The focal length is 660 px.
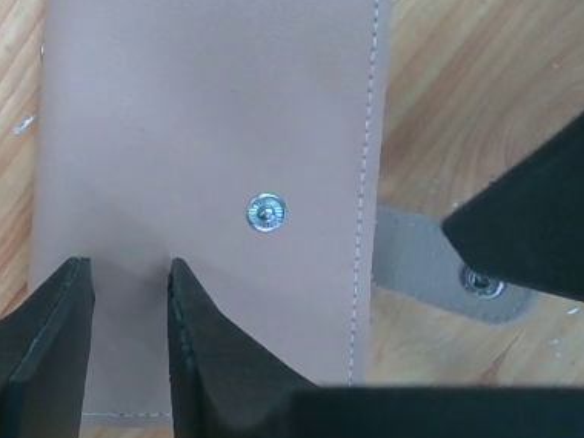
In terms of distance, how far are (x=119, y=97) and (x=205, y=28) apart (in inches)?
0.95

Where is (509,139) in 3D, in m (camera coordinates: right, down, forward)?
(0.060, -0.023, 0.204)

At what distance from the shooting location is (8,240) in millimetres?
156

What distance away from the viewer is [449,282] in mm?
207

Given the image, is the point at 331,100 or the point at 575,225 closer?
the point at 575,225

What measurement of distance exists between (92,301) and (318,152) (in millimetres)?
60

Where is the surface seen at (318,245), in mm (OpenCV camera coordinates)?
(5, 6, 154)

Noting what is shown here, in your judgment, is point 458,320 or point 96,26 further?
point 458,320

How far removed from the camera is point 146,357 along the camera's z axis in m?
0.151

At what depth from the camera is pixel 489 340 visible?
0.218 metres

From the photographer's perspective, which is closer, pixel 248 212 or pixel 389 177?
pixel 248 212

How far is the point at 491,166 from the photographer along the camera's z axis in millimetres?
204

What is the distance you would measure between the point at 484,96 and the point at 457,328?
68 millimetres

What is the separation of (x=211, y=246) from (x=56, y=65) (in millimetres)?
54

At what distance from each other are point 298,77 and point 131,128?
3.8 cm

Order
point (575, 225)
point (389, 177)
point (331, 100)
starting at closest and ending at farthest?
point (575, 225) → point (331, 100) → point (389, 177)

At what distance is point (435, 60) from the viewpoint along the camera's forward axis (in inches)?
7.44

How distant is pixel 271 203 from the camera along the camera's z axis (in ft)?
0.492

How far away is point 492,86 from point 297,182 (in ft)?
0.252

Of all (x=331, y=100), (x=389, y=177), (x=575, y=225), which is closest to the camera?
(x=575, y=225)

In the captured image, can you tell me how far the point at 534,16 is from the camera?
197mm

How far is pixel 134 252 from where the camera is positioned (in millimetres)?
147

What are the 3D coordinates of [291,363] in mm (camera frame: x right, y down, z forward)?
(-1, 34, 160)
